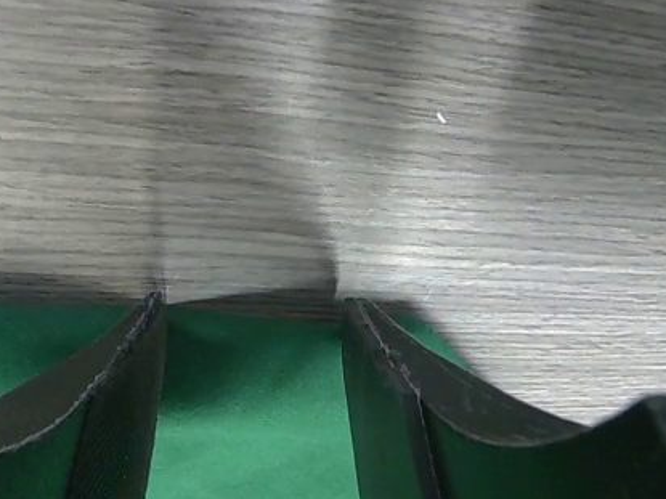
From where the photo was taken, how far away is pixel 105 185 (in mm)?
132

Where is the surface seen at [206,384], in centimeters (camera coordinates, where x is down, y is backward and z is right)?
(3.4, -16.0, -3.2)

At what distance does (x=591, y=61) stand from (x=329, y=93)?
0.200ft

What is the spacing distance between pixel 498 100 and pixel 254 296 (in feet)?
0.242

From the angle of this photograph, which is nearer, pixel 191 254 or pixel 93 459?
pixel 93 459

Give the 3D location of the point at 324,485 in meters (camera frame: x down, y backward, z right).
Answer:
(0.072, -0.196, -0.003)

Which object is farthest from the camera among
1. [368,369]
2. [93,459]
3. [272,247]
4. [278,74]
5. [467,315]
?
[467,315]

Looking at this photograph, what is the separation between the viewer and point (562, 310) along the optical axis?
18.4cm

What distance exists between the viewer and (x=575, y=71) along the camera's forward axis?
0.481ft

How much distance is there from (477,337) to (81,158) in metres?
0.116

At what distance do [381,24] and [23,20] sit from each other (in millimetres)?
71

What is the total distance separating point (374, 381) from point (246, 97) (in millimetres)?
64

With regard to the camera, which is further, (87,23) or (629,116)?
(629,116)

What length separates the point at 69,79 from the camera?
11.9 cm

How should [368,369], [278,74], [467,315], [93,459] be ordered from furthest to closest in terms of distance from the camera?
1. [467,315]
2. [278,74]
3. [368,369]
4. [93,459]

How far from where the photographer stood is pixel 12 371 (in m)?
0.135

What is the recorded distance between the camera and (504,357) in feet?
0.618

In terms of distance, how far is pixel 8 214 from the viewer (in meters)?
0.130

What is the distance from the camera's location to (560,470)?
0.158 feet

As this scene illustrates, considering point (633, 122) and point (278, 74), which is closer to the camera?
point (278, 74)

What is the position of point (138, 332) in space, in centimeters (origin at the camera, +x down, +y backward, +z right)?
(1.5, -11.1, -3.5)

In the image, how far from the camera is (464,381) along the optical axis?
0.309 feet
